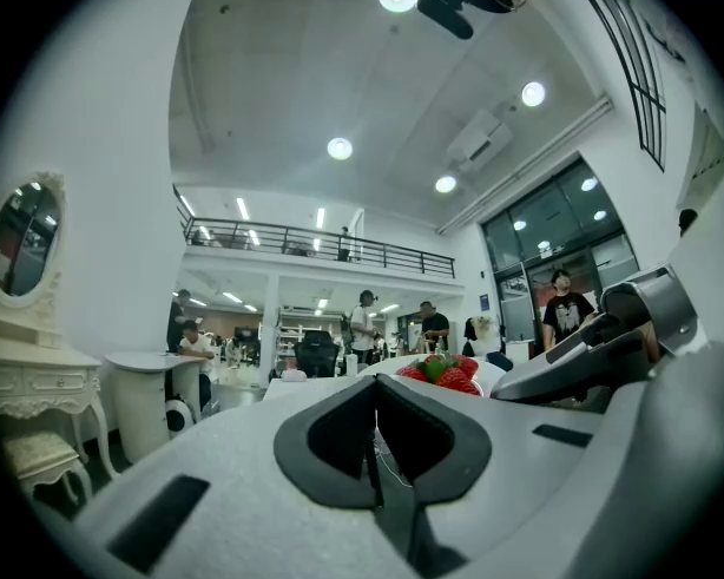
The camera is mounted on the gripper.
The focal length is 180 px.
> which one is more distant the surface at (415, 168) or the surface at (461, 314)
[a] the surface at (461, 314) [b] the surface at (415, 168)
[a]
> Could you estimate how far the surface at (428, 255) is from the camera?
[a] 5.54 meters [b] 9.72 meters
[a]
> distance from camera to the surface at (505, 328)?
[a] 2.36 meters [b] 3.68 meters [c] 8.94 meters [d] 5.74 meters
[b]
> From where this photo was taken, how far away is the surface at (379, 257)?
[a] 5.01 meters [b] 3.56 meters
[a]
> how far away is the surface at (379, 252) from the camera in this shot
[a] 2.65 meters [b] 0.74 meters [c] 1.40 meters [d] 5.04 meters
[d]
> What's the 3D distance the surface at (505, 328) to the surface at (251, 186)?
[a] 7.91 meters [b] 15.00 meters
[a]
> How far away from the viewer does the surface at (251, 186) sit?
[a] 9.34 meters [b] 2.00 meters [c] 4.32 meters
[c]
